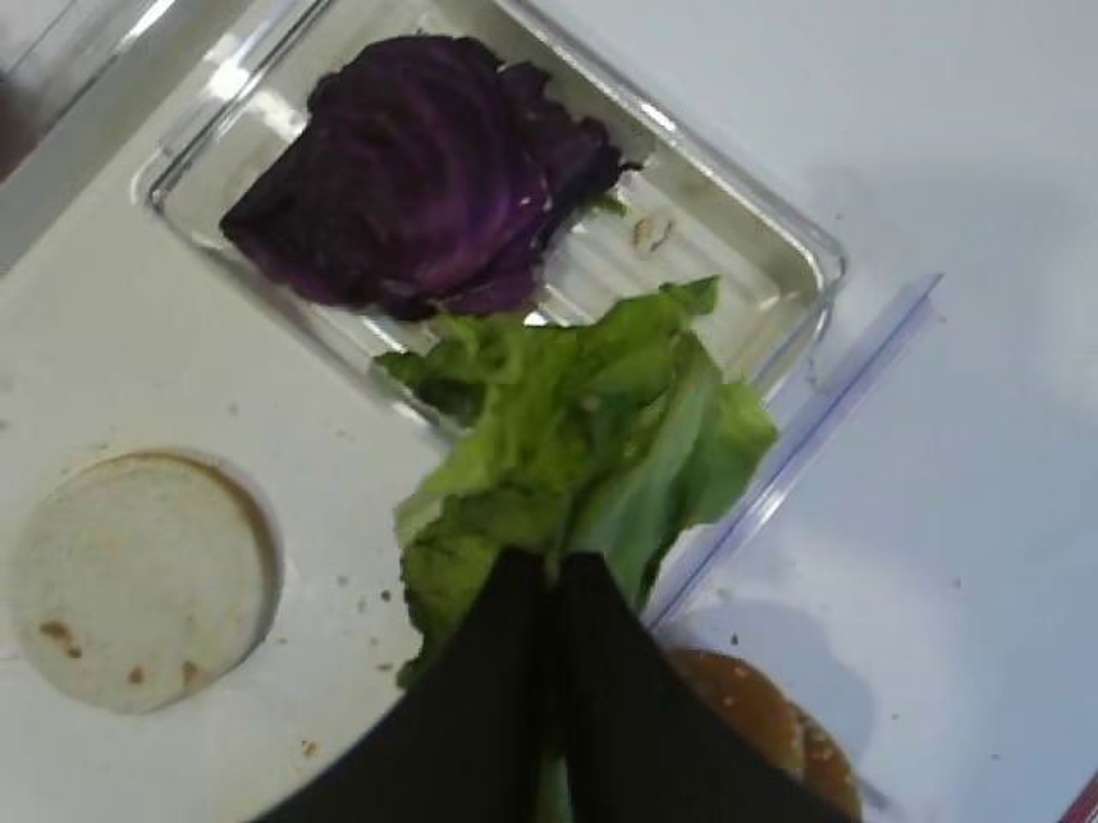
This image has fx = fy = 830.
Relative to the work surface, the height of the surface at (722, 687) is 6 cm.
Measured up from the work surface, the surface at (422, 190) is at 4 cm.
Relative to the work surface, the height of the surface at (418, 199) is 4 cm.
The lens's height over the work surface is 32 cm.
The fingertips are 20 cm off the work surface.
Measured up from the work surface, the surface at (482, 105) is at 4 cm.
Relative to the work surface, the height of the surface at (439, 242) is 4 cm.
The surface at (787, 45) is 0 cm above the work surface.
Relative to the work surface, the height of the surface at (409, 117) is 4 cm.
